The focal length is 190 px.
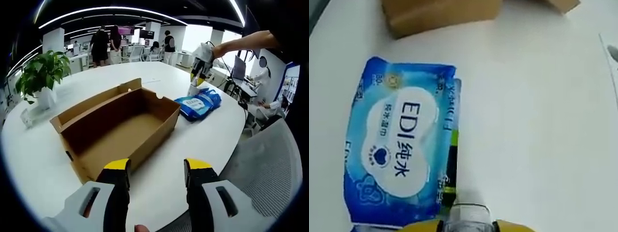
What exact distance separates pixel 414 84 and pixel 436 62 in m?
0.062

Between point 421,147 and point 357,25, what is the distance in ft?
0.808

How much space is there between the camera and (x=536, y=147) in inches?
8.39

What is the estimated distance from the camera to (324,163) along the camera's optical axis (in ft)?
0.646

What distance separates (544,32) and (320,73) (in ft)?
1.181

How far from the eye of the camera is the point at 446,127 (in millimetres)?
178

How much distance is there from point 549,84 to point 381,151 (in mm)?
222

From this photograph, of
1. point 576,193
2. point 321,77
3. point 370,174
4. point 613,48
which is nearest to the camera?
point 370,174

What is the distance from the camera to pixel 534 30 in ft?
0.858

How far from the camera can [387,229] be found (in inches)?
5.75

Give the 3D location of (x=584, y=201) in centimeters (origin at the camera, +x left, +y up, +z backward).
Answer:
(-16.3, -11.2, -19.5)

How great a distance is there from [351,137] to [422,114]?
83 millimetres

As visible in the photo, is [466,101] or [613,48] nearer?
[466,101]

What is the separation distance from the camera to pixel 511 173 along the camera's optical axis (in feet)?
0.670

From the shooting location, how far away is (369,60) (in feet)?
0.596

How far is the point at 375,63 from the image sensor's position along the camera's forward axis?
0.598 ft

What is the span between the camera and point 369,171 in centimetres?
16.5

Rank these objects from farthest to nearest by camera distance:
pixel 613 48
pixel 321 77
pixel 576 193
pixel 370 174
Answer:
pixel 613 48, pixel 321 77, pixel 576 193, pixel 370 174

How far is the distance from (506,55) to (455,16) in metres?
0.090

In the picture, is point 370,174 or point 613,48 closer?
point 370,174

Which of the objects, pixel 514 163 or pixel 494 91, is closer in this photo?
pixel 514 163

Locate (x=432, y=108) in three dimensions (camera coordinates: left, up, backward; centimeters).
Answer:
(3.1, 0.8, -18.5)

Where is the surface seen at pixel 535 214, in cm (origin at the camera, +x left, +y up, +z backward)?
(-8.7, -11.6, -19.1)
